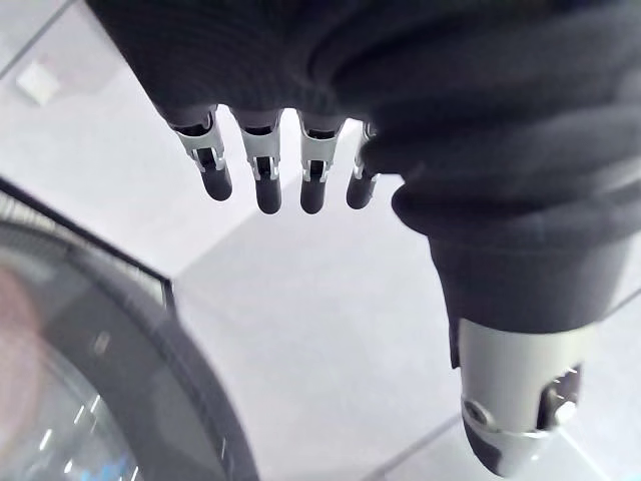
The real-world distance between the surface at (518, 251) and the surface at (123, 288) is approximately 20 cm.
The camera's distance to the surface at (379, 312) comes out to 88 cm.
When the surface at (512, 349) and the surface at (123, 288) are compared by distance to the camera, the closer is the surface at (512, 349).
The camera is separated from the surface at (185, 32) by 6 cm.
